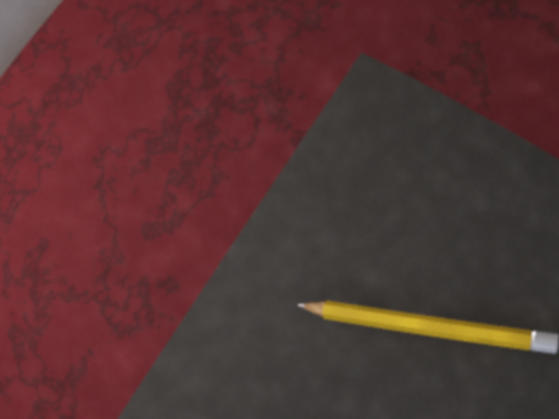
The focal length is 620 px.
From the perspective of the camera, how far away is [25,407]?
1.364ft

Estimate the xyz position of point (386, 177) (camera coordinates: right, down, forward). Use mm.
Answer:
(61, -19, 356)

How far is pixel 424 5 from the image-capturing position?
373 millimetres

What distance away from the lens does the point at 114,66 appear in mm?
455

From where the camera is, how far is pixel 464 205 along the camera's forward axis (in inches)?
13.23

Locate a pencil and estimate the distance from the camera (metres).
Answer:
(436, 327), 0.317 metres

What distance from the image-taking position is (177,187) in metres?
0.408

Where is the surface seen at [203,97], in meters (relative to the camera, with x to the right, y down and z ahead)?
(-0.051, -0.076, 0.417)

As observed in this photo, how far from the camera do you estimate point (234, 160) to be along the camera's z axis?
0.396 meters

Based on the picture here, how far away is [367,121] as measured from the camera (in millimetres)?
369

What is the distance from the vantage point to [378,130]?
1.196 ft
